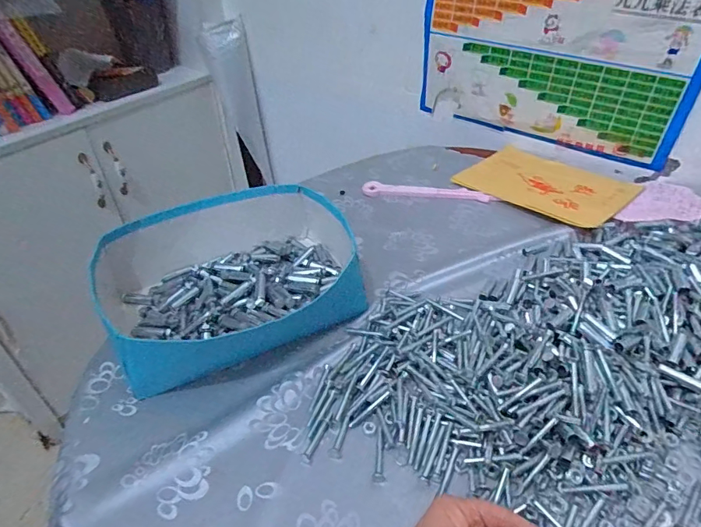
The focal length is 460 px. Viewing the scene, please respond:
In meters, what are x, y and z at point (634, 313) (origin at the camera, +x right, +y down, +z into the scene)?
(0.308, 0.055, 0.498)

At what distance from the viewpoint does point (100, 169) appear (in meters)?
1.104

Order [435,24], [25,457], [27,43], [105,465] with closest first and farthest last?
[105,465] < [435,24] < [27,43] < [25,457]

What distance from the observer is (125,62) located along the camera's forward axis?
1.256 meters

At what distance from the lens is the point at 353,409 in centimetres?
46.8

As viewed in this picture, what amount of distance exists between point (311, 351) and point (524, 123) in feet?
2.018

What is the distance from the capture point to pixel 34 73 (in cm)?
101.6

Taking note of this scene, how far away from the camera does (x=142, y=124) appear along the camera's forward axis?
114.6cm

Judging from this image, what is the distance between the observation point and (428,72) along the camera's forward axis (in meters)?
0.922

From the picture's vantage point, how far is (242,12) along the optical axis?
3.927 ft

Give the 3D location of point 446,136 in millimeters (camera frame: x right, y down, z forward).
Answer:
(209, -276, 996)

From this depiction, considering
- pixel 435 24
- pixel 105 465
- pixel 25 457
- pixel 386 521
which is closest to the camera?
pixel 386 521

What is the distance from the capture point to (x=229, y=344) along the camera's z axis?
1.703 feet

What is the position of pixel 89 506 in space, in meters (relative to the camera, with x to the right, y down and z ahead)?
(-0.233, 0.217, 0.410)

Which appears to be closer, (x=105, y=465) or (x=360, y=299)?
(x=105, y=465)

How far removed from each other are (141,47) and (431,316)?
119.5cm

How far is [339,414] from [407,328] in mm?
130

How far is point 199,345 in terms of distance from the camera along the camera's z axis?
1.688 ft

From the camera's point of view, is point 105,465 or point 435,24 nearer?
point 105,465

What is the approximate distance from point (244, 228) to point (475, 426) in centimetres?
43.0

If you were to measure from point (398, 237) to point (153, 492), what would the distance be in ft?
1.506

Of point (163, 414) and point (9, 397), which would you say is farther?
point (9, 397)

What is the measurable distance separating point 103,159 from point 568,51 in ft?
3.317
